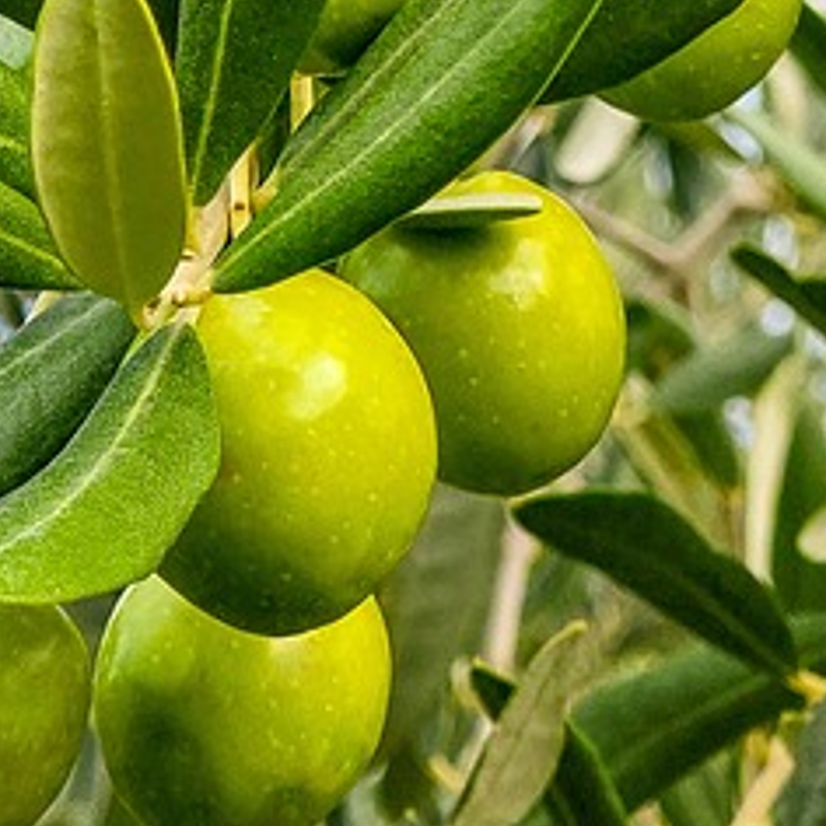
The span of the ripe green olive near (306, 456) along its longest direction is 3 cm.
